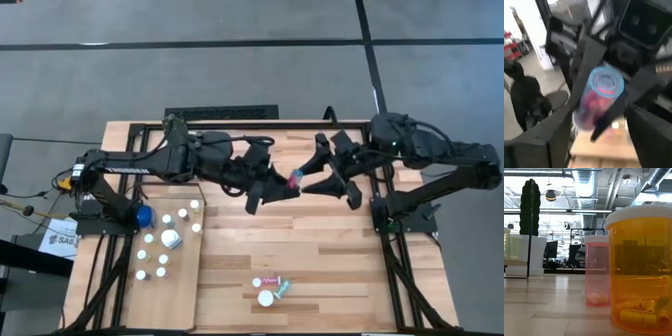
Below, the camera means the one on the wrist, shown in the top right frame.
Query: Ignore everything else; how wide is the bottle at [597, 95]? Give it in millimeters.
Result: Best guess: 21 mm.
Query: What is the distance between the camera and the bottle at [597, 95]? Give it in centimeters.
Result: Roughly 8.7 cm from the viewpoint.
